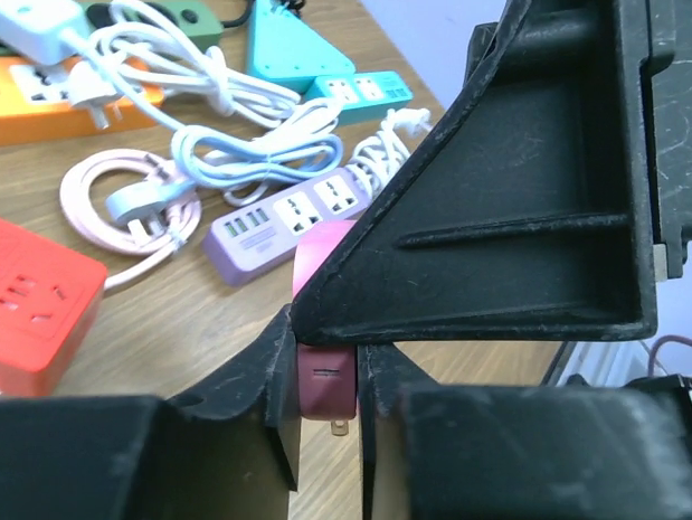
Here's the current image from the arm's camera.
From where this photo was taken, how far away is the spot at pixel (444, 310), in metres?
0.105
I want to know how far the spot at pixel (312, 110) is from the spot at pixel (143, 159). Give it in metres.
0.190
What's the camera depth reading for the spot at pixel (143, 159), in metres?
0.347
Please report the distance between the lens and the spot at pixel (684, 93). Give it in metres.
0.096
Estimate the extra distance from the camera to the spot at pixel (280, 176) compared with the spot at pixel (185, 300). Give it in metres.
0.059
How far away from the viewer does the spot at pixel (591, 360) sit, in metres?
0.584
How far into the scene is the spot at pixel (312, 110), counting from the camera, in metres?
0.467
